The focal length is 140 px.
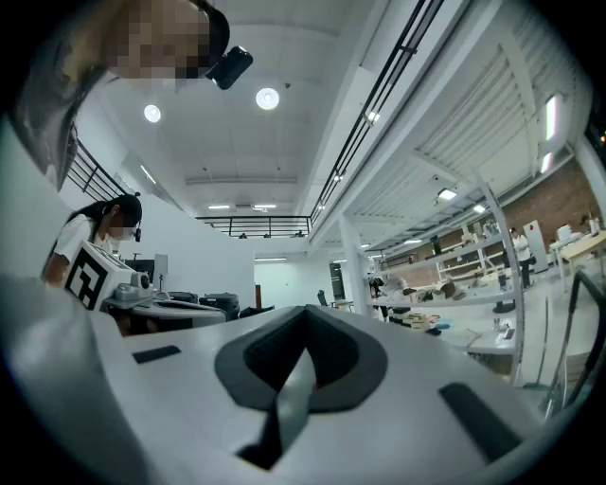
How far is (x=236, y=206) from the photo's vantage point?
757.6 cm

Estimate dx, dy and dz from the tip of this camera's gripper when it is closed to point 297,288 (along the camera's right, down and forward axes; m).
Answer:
(-0.320, 2.066, 5.560)

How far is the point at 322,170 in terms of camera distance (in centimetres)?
502.9

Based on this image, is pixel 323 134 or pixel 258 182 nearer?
pixel 323 134

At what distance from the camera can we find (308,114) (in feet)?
12.44

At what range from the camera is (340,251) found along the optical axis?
6987 millimetres

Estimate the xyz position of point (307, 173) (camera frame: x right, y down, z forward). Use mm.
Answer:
(59, -2449, 5253)

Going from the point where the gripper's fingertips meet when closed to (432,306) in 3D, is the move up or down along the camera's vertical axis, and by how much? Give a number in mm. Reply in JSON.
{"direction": "down", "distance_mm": 617}

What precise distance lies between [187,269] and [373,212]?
419.3cm

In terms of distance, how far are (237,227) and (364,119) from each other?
496.6 cm

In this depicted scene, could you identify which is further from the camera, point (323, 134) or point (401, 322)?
point (323, 134)

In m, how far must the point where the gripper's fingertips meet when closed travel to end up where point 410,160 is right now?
2.22

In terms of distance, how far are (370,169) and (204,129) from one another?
5.52 m

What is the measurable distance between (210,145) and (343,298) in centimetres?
942.1

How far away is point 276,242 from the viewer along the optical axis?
4.84 metres

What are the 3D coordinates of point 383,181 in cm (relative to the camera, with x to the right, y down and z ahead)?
(135.7, -96.6, 220.6)

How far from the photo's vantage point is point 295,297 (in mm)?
5515

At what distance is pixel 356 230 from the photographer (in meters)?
2.56

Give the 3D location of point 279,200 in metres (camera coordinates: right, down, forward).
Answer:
(-1.476, -2.091, 7.906)

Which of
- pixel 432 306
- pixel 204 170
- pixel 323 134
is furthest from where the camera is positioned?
pixel 204 170

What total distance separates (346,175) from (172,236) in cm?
335.6

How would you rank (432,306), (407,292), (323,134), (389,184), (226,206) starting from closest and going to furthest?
(432,306)
(407,292)
(389,184)
(323,134)
(226,206)

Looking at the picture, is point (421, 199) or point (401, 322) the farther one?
point (421, 199)

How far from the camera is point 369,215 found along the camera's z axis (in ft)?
11.17

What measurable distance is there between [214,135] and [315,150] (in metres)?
3.69

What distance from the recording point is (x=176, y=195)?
227.56 inches

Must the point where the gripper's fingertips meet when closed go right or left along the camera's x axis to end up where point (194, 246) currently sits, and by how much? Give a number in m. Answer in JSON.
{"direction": "left", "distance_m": 2.154}
